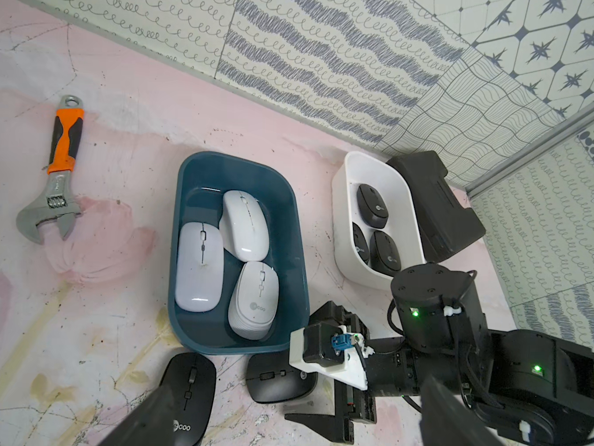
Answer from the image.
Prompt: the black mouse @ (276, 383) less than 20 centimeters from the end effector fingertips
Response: no

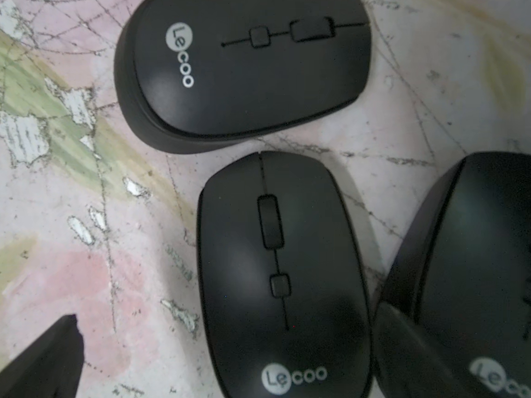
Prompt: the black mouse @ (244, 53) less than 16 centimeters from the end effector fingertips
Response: yes

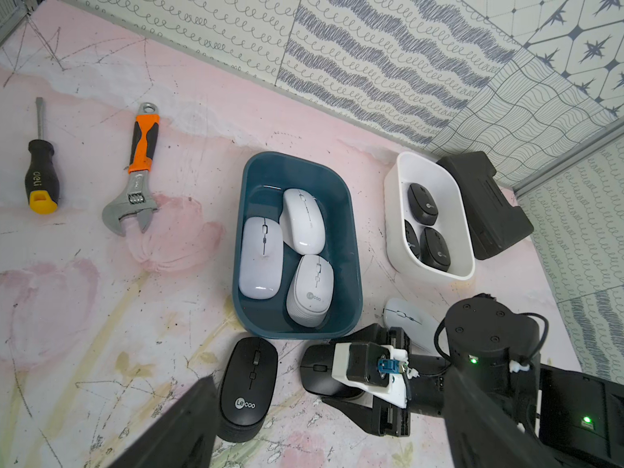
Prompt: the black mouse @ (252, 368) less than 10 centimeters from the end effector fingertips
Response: no

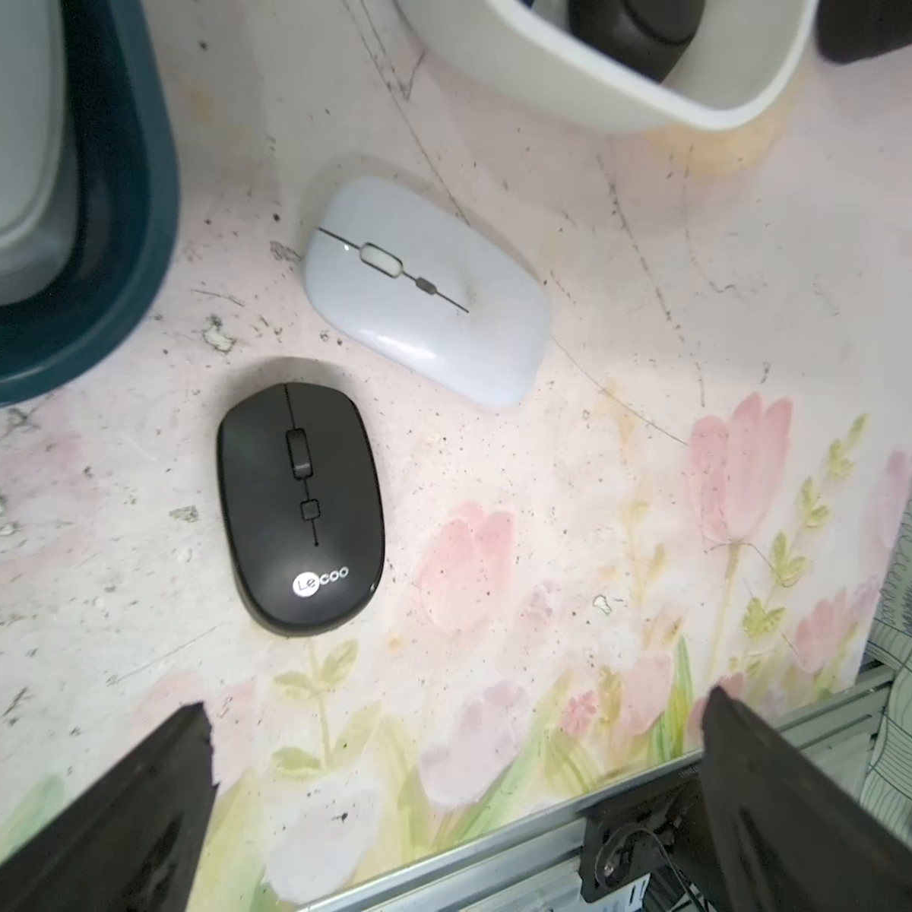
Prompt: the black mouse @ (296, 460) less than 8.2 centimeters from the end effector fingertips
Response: no

